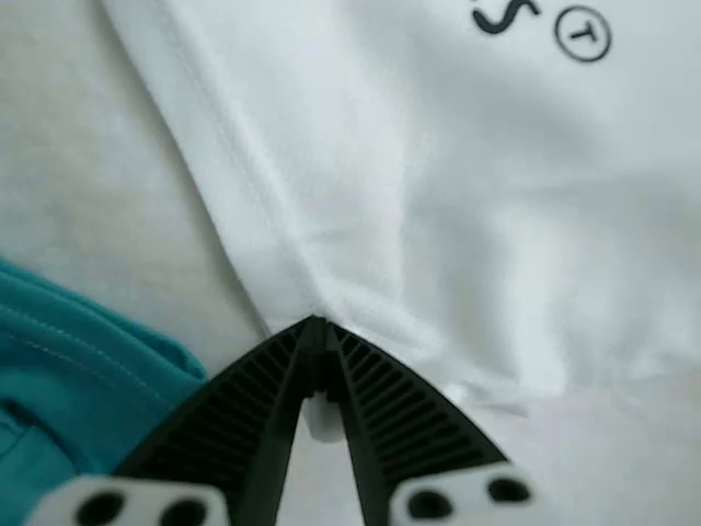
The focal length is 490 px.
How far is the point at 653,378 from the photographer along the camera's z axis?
4.86 inches

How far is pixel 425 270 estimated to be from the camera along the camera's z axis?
12.2 cm

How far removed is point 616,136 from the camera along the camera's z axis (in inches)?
4.48

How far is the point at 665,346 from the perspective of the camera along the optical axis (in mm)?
121

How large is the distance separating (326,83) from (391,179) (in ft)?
0.088

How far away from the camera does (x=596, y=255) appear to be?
0.121 meters

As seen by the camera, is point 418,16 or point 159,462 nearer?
point 159,462

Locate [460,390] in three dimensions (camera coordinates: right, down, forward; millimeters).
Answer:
(28, 32, 126)

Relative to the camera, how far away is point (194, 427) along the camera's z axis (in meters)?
0.090

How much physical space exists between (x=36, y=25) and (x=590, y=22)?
0.418 feet

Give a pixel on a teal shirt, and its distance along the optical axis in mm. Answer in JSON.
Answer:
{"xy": [78, 385], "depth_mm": 128}

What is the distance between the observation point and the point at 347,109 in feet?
0.386

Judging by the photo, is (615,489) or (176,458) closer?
(176,458)

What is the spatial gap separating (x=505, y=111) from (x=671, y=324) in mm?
66

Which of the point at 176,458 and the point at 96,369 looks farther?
the point at 96,369

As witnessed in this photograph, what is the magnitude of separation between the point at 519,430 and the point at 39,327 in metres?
0.125

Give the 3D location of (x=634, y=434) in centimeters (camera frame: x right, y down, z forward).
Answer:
(7.3, 4.4, 12.8)

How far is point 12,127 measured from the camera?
0.398 feet
